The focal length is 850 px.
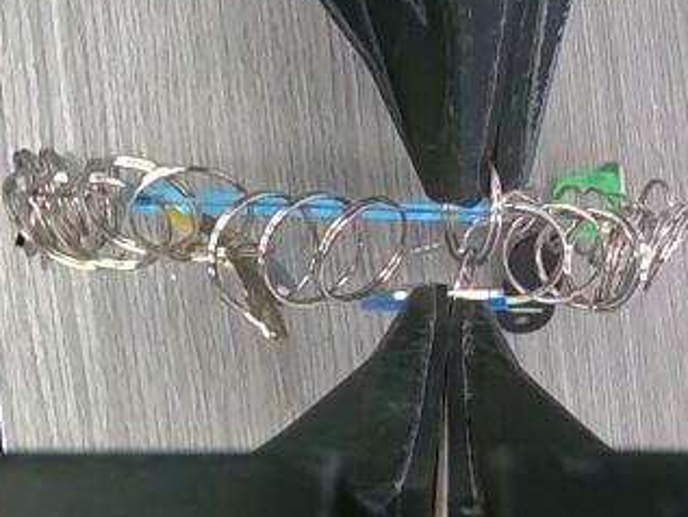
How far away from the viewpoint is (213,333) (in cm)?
30.3

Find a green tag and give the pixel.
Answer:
[582, 190]

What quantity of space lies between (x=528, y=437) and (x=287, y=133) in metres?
0.23

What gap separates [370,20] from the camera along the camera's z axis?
15.2 cm

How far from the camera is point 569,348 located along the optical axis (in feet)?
1.07

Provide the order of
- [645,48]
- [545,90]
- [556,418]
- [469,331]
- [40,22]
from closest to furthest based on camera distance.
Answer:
[556,418] < [469,331] < [545,90] < [40,22] < [645,48]

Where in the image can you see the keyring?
(333, 222)

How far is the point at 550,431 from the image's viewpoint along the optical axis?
8.4 centimetres

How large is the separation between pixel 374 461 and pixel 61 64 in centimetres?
24.8

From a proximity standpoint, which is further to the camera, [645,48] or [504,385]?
[645,48]

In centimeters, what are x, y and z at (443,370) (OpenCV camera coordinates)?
(1.3, 1.4, 10.7)

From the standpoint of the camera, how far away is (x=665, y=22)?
0.33 meters

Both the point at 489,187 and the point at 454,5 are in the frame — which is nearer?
the point at 454,5

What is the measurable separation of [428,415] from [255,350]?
0.22 m

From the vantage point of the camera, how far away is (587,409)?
0.33m

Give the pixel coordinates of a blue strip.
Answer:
(393, 211)

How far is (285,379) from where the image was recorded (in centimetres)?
30.7

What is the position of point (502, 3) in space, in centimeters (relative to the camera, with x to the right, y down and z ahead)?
(2.4, -3.8, 12.4)

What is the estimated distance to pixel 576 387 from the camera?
0.33 metres

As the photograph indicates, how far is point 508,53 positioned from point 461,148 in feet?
0.06
